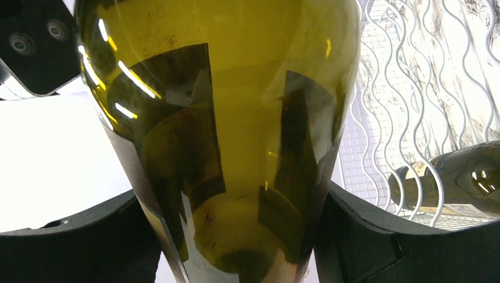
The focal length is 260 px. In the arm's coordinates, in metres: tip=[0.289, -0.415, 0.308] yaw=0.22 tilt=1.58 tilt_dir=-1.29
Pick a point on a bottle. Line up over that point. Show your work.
Bottle: pixel (219, 78)
Going straight down, the gripper lands: right of the image
Offset right in the image ~ -0.099 m
Offset up in the image ~ 0.035 m
Image right, in the arm's axes = (cos(yaw), sin(yaw)) = (cos(0.22), sin(0.22)) = (0.976, 0.218)
Image up, in the arm's axes = (-sin(yaw), cos(yaw)) = (-0.218, 0.976)
Move = offset right * image right + offset up * image up = -0.099 * (0.976, 0.218) + 0.035 * (-0.218, 0.976) = (-0.104, 0.013) m
Target = tip + move = (0.289, -0.415) + (-0.104, 0.013) = (0.185, -0.402) m
Distance to move = sqrt((-0.104)**2 + 0.013**2) = 0.105 m
Lined up before the move (within 0.02 m)? 0.105 >= 0.02, so no
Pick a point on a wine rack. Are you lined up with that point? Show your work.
Wine rack: pixel (422, 113)
Going straight down, the gripper lands: right of the image
Offset right in the image ~ 0.224 m (as if seen from straight overhead; perspective puts the point's pixel left of the landing spot)
Offset up in the image ~ -0.225 m
Image right, in the arm's axes = (cos(yaw), sin(yaw)) = (cos(0.22), sin(0.22)) = (0.976, 0.218)
Image up, in the arm's axes = (-sin(yaw), cos(yaw)) = (-0.218, 0.976)
Move = offset right * image right + offset up * image up = 0.224 * (0.976, 0.218) + (-0.225) * (-0.218, 0.976) = (0.268, -0.171) m
Target = tip + move = (0.289, -0.415) + (0.268, -0.171) = (0.557, -0.586) m
Distance to move = sqrt(0.268**2 + (-0.171)**2) = 0.318 m
Lined up (within 0.02 m)? 0.318 >= 0.02, so no
